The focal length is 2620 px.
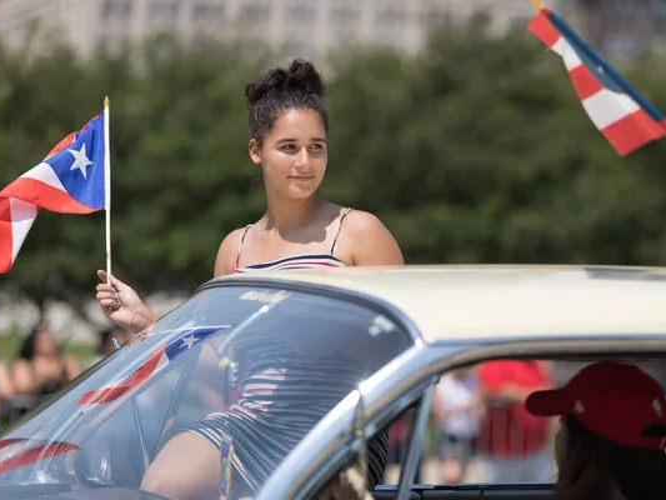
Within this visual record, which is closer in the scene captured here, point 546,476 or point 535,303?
point 535,303

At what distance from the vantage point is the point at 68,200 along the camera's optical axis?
8693 mm

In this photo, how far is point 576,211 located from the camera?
50385 millimetres

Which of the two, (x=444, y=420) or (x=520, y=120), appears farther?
(x=520, y=120)

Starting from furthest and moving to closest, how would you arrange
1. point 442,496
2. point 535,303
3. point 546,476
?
point 546,476
point 442,496
point 535,303

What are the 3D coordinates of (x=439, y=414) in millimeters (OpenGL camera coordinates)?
(903, -1398, -22249)

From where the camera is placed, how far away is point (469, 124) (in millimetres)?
50845

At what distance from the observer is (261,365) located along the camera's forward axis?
5267 mm

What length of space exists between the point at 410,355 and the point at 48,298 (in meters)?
48.2

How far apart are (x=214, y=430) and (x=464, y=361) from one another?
1015mm

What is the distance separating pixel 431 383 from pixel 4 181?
42732 millimetres

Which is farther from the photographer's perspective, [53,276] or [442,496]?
[53,276]

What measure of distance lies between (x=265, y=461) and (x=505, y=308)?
58 centimetres

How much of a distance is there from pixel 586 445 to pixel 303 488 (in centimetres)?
179

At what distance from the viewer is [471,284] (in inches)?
199

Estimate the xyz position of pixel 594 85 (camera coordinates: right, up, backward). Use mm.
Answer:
(1103, 694, -11047)

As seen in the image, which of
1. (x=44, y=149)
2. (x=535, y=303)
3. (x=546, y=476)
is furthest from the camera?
(x=44, y=149)

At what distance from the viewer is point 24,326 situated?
59.4 meters

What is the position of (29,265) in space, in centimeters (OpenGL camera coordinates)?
(-563, -29, -4856)

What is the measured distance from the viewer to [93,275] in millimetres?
49098

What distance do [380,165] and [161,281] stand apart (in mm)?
5506

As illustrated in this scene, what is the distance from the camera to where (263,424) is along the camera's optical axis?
5.09 meters

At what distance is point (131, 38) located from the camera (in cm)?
5572
